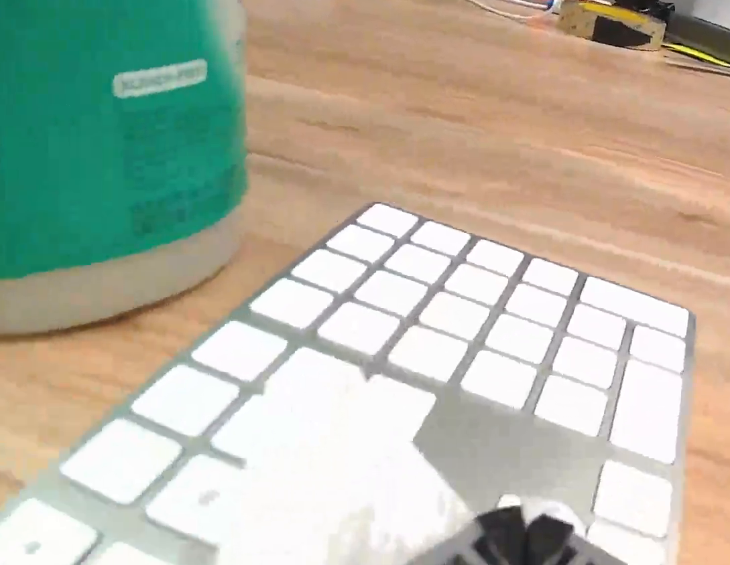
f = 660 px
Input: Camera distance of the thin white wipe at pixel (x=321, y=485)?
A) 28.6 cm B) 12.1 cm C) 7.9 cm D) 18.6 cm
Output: B)
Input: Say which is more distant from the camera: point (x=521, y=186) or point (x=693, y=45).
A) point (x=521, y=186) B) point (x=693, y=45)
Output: B)
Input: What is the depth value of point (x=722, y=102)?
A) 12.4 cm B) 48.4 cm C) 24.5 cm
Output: B)
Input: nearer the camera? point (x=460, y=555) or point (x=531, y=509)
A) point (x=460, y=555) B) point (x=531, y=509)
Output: A)
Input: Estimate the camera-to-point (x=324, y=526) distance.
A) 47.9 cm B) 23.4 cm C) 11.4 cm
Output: C)
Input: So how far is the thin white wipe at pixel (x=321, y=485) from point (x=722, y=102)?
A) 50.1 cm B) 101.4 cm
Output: A)
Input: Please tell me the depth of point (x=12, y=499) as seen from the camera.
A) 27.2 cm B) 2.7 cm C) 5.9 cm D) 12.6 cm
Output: D)
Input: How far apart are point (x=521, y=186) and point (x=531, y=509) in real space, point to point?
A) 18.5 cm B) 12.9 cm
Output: A)
